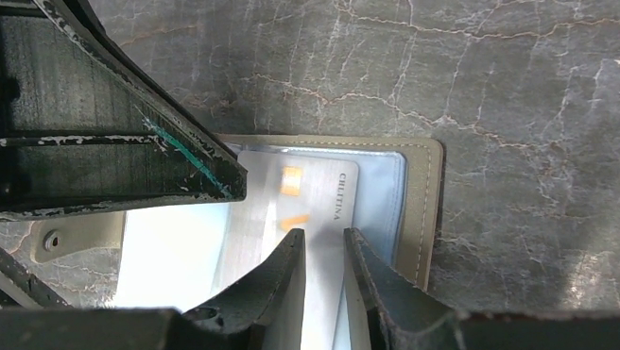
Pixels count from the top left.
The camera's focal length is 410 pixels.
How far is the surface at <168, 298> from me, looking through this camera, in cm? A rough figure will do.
It's roughly 20 cm from the lens.
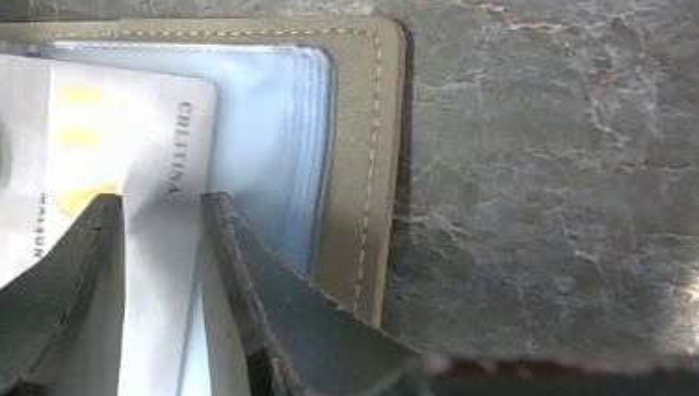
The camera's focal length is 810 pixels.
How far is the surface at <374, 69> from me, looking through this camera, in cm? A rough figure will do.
It's roughly 15 cm from the lens.
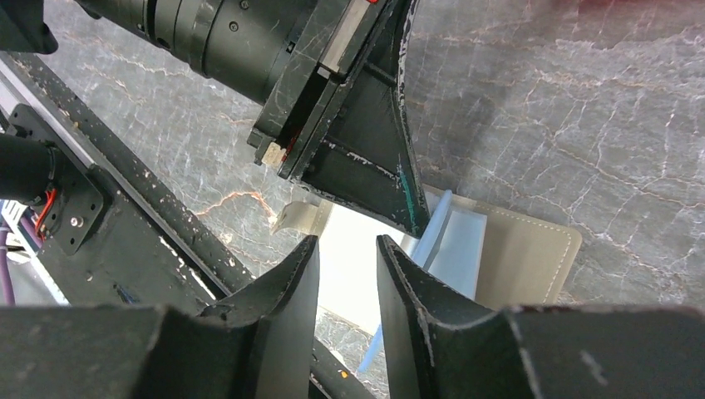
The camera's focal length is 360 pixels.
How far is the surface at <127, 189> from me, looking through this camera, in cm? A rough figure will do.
It's roughly 34 cm from the lens.
